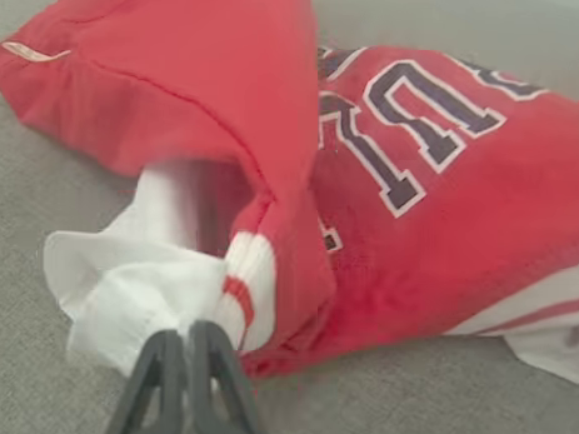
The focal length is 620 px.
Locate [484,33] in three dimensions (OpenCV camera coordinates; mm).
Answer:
(103, -99, 375)

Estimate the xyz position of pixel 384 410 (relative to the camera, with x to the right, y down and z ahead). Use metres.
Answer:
(0.028, 0.058, 0.187)

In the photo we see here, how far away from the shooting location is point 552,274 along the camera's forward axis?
0.17 metres

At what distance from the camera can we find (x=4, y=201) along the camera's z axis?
265 millimetres

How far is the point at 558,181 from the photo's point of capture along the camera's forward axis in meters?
0.18

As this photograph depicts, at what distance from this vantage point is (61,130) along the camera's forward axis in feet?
0.93

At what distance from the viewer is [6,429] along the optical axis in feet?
0.62

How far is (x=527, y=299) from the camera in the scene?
0.577 feet

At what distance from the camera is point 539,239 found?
17.3 centimetres

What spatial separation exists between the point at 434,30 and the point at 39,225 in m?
0.25

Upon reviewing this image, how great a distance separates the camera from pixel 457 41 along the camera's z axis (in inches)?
14.39

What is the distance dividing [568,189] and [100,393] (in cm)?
15.1

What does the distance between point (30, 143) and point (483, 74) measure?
20.3 cm

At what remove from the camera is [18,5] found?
1.427 ft

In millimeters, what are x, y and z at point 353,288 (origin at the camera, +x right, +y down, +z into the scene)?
(19, 22, 196)

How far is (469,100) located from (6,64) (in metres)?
0.22

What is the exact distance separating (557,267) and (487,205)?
0.090ft
